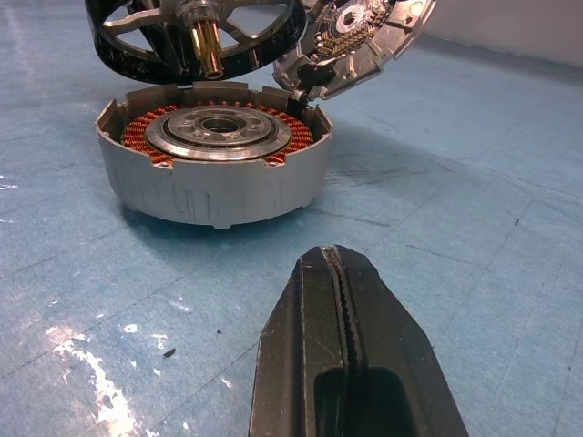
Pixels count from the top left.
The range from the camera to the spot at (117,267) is 12.4 cm.
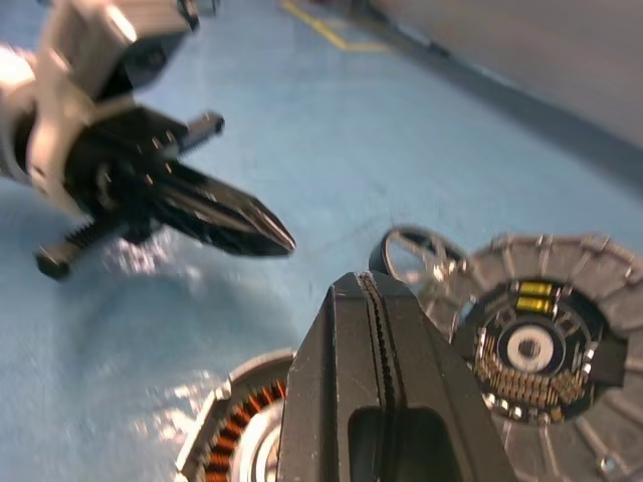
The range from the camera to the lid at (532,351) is 14.8 cm.
